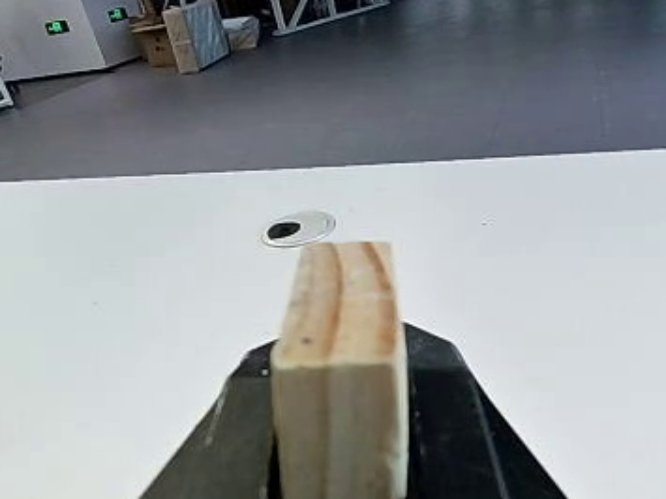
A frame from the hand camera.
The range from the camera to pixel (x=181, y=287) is 16 inches.
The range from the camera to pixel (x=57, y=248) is 20 inches.
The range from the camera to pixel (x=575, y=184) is 17 inches.
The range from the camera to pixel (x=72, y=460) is 11 inches.
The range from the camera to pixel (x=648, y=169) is 17 inches.
